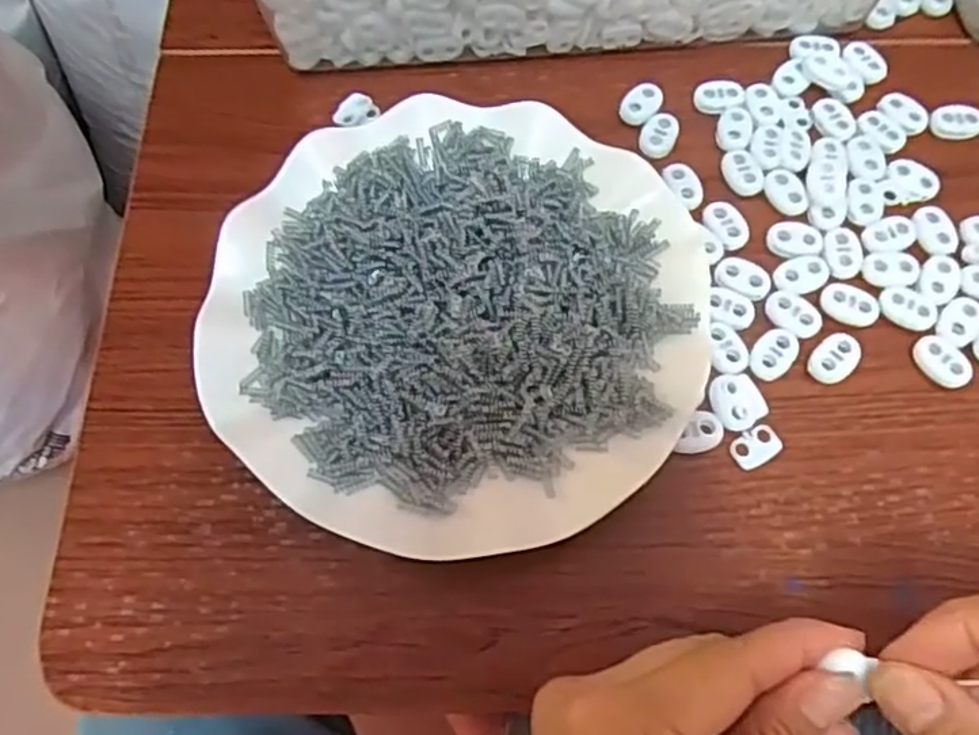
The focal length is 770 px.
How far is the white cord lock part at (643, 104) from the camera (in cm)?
35.0
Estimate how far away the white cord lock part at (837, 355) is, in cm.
30.0
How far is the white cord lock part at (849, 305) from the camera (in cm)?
30.7
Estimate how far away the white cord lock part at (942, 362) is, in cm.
29.9
